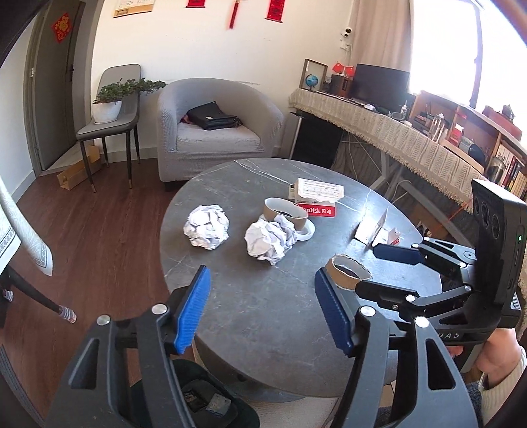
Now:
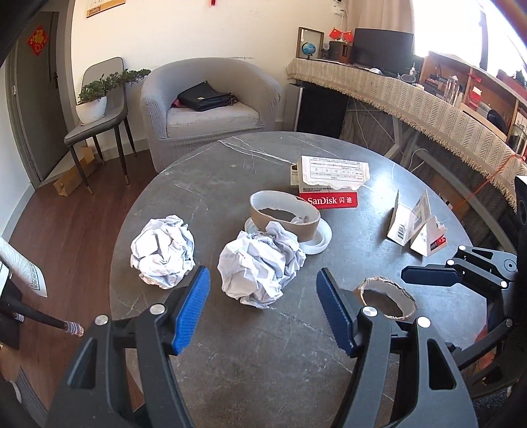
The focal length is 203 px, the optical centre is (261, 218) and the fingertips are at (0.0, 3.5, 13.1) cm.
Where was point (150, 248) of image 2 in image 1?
[204, 220]
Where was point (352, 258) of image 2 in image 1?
[328, 246]
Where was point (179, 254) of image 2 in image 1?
[222, 226]
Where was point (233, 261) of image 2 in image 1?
[257, 232]
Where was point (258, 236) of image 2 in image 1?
[270, 222]
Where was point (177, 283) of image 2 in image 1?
[216, 247]
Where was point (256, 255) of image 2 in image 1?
[270, 230]
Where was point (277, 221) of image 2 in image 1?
[282, 214]
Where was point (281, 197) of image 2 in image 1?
[284, 203]
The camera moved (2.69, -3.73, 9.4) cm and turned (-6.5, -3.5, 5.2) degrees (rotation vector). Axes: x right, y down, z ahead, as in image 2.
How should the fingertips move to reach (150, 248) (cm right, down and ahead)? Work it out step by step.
Same point in image 1: (204, 220)
Lens distortion: too large to triangulate
Depth ≈ 12.3 cm
Right of the camera ≈ -7.6 cm
Down from the camera ≈ 2.1 cm
Offset = (right, down, depth) - fingertips = (-7.6, 2.1, 12.3) - (0.0, 3.5, 13.1) = (-7.6, -1.4, -0.8) cm
Between the fingers? no
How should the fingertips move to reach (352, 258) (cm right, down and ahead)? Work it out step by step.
Same point in image 1: (328, 246)
Lens distortion: small
Without the rotation = (328, 246) rotated by (6.5, 3.5, -5.2) degrees = (343, 216)
Shift in y = 216 - 258 = -42 px
Pixels from centre = 216 - 218 = -2 px
Depth = (focal length × move down - pixels from centre × move ahead) / shift = (203 × (-3.73) - (-2) × 9.4) / (-42) = (-757.19 - (-18.8)) / (-42) = -738.39 / (-42) = 17.6 cm
Right of the camera ≈ 8.7 cm
Down from the camera ≈ 3.8 cm
Offset = (right, down, depth) - fingertips = (8.7, 3.8, 17.6) - (0.0, 3.5, 13.1) = (8.7, 0.3, 4.5) cm
Between the fingers? no
